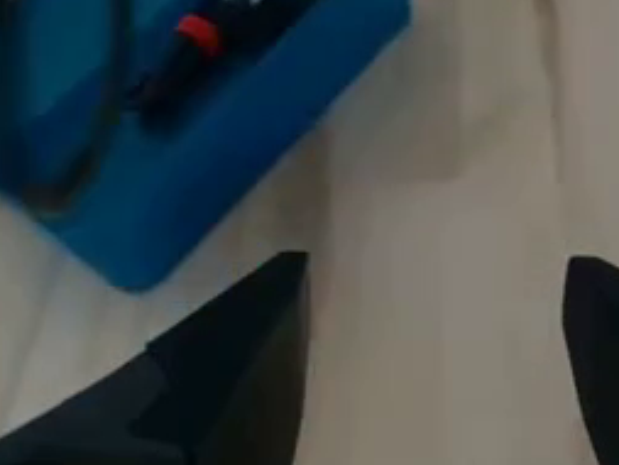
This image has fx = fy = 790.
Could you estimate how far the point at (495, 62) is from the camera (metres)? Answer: ~0.429 metres
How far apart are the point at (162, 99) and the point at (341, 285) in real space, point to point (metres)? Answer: ~0.167 metres
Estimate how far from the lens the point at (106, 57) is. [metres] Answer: ~0.528 metres
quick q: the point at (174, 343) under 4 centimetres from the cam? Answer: No
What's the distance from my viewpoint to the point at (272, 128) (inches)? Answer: ~16.3 inches
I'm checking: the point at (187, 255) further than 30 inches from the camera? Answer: No
